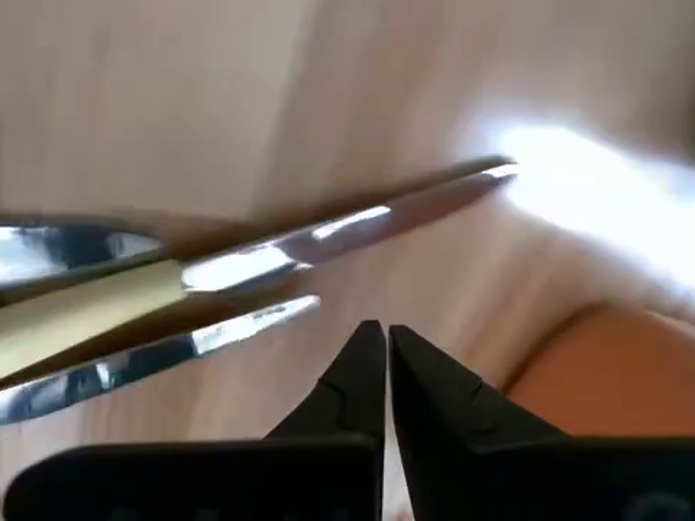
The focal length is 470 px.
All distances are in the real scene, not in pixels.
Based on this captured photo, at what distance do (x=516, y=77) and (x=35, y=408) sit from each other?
0.153 meters

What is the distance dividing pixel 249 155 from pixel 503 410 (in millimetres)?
77

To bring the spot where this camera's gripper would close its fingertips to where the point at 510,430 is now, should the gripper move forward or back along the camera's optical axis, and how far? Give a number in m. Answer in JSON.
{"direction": "back", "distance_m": 0.049}

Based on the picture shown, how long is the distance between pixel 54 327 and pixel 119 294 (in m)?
0.015

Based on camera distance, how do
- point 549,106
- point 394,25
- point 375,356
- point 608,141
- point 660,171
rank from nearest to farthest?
point 375,356, point 394,25, point 549,106, point 608,141, point 660,171

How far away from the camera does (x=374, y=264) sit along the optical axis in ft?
0.477

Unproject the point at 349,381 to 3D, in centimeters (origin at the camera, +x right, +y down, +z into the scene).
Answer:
(0.0, 1.9, 7.5)

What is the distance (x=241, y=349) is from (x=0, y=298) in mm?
61

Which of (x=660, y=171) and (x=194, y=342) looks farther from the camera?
(x=660, y=171)

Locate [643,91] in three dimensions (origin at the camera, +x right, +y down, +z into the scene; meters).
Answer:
(0.104, -0.059, 0.162)

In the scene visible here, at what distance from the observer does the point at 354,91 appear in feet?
0.369

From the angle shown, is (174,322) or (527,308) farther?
(527,308)

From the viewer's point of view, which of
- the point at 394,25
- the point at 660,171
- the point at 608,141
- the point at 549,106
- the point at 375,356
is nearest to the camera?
the point at 375,356

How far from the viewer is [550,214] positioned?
0.174 metres

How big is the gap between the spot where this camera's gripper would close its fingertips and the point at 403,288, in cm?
5.0

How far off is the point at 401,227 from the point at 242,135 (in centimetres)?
5.6

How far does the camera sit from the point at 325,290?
5.58 inches

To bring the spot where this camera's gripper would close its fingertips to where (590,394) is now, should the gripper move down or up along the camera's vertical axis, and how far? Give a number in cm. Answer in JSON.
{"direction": "down", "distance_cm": 3.7}

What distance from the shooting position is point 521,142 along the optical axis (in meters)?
0.147

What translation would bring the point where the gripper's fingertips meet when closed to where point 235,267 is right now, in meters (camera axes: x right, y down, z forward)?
(-0.040, -0.017, 0.008)

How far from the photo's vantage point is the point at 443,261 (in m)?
0.160

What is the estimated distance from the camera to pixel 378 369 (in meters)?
0.080

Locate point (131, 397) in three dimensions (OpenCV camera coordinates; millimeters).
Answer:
(-60, 38, 130)

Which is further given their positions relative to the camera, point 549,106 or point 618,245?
point 618,245

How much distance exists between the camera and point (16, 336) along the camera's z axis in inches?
3.86

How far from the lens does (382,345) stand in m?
0.092
